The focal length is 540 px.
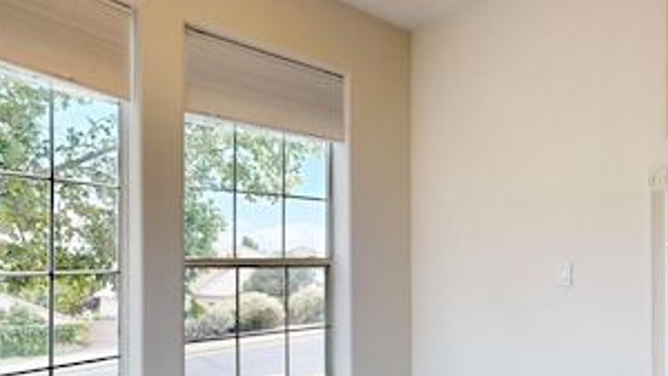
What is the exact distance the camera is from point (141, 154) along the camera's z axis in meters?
2.47

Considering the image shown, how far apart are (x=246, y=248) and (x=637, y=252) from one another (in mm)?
1913

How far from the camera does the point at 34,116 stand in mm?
2295

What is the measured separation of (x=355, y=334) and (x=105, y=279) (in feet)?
4.51

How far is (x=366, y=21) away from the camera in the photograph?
3425mm

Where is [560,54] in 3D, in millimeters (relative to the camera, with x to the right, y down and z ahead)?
(1189, -681, 2817)

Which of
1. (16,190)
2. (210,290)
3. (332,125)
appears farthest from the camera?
(332,125)

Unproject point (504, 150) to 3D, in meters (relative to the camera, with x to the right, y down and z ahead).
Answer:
(0.98, -0.20, 3.04)

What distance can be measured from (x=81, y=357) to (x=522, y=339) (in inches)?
83.5

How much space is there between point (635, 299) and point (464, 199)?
3.83 ft

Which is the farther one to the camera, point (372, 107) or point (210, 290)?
point (372, 107)

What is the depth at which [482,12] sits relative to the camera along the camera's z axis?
3.25 metres

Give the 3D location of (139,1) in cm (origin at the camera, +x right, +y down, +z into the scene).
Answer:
(-80, -76, 255)

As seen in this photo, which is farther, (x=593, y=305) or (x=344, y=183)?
(x=344, y=183)

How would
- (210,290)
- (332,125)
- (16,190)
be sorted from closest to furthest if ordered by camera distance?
(16,190)
(210,290)
(332,125)

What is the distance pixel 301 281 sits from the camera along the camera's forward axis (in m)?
3.06

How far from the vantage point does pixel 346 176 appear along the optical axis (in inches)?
127

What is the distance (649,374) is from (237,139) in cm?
228

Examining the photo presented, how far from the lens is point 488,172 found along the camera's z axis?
3.10m

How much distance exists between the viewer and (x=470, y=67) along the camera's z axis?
10.8ft

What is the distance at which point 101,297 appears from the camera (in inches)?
93.7

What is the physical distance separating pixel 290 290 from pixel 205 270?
0.51 m

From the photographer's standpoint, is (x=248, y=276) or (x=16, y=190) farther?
(x=248, y=276)
